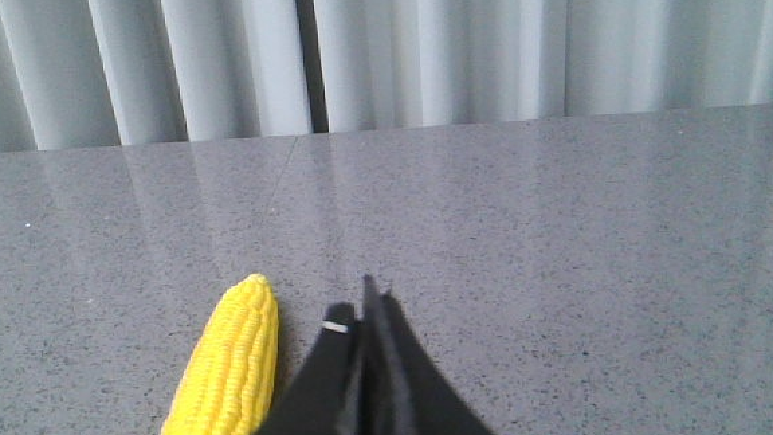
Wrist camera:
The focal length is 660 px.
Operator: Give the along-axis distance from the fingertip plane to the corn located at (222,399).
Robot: About 167 mm.
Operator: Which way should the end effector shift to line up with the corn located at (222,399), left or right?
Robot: Left.
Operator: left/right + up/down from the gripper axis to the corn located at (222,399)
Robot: 69 mm to the left; 149 mm down.
